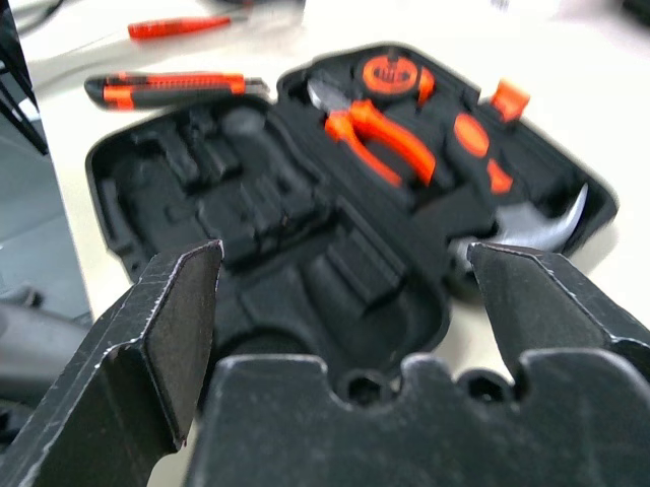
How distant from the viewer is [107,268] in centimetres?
25.0

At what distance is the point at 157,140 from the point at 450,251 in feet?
0.73

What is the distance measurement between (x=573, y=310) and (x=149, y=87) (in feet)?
1.16

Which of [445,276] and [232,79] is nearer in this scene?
[445,276]

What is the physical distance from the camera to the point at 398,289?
0.23 m

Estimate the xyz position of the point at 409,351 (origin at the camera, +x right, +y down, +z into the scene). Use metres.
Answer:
(0.044, 0.055, 0.201)

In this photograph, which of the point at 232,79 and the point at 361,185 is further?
the point at 232,79

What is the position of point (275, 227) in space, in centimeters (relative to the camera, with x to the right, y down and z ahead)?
(-2.8, -0.8, 24.9)

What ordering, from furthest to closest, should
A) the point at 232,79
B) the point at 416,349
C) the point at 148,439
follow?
1. the point at 232,79
2. the point at 416,349
3. the point at 148,439

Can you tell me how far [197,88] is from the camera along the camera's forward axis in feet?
1.11

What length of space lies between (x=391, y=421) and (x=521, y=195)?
9.81 inches

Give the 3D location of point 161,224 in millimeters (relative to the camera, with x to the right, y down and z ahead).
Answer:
(-105, -11, 265)

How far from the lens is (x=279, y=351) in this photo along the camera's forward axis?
0.19 m

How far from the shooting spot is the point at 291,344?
0.21m

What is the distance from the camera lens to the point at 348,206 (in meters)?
0.26

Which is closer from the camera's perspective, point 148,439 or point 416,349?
point 148,439

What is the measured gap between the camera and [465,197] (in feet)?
0.84

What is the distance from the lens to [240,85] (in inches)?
13.60

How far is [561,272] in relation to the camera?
7.0 cm

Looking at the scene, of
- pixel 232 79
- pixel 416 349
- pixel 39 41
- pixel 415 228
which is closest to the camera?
pixel 416 349

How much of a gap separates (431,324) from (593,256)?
0.12 m

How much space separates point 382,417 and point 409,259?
0.617 ft

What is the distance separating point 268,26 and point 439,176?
286 millimetres
